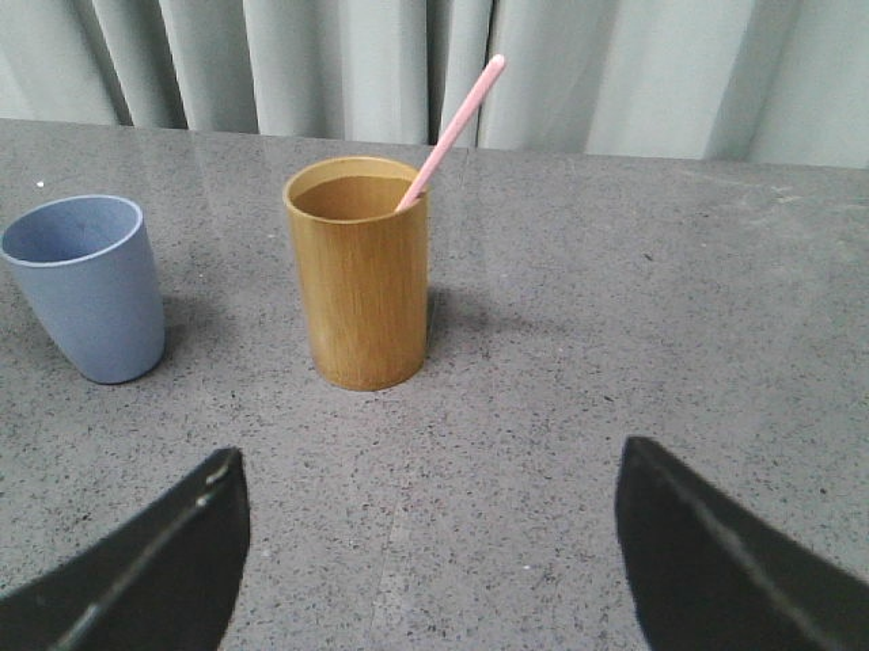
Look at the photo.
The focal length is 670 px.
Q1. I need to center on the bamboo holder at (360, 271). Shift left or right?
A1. Left.

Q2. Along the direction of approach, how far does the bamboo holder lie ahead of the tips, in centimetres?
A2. ~25.5 centimeters.

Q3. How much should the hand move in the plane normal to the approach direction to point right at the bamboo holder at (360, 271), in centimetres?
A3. 4.3 centimeters to the left, then 3.9 centimeters down.

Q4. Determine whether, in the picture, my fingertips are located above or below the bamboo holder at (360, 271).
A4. Below.

